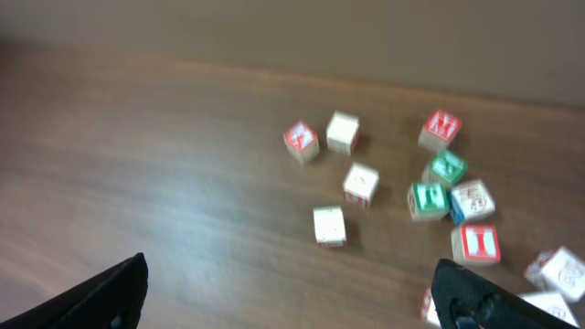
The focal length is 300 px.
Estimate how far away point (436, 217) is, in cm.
30.7
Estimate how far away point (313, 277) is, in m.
0.310
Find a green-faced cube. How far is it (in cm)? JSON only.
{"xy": [445, 169], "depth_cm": 30.4}
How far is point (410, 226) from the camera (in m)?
0.315
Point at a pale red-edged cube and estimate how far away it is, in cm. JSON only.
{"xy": [302, 141], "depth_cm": 35.0}
